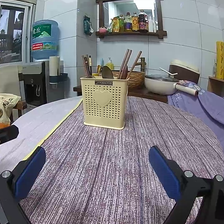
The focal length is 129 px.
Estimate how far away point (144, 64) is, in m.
1.16
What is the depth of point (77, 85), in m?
1.19
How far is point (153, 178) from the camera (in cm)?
20.1
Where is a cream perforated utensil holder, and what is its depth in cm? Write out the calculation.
Position in the image: (105, 103)
Opposite edges: (83, 100), (125, 104)
Size in the image = √((125 - 83)² + (104 - 100)²) = 42 px
Real size ≈ 13.2 cm
Depth = focal length × real size / size in the image = 129 × 13.2 / 42 = 40.5 cm
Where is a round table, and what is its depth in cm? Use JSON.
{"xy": [117, 173], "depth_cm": 22.3}
